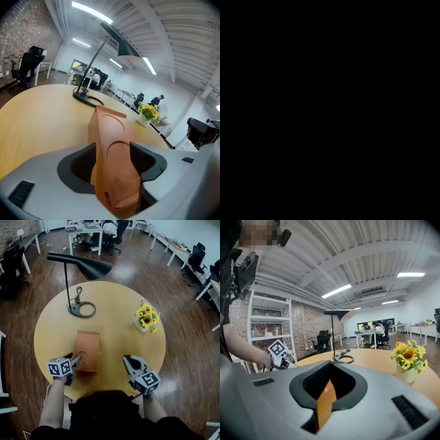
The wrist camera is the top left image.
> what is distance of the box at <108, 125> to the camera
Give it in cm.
about 17.9 centimeters
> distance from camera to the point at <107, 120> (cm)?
about 20.1 centimeters
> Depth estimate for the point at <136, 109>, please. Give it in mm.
about 3613 millimeters
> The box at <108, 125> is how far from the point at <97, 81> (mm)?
about 2509 millimeters
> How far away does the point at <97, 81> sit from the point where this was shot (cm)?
about 235.4 centimeters
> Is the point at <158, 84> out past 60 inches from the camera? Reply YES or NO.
YES
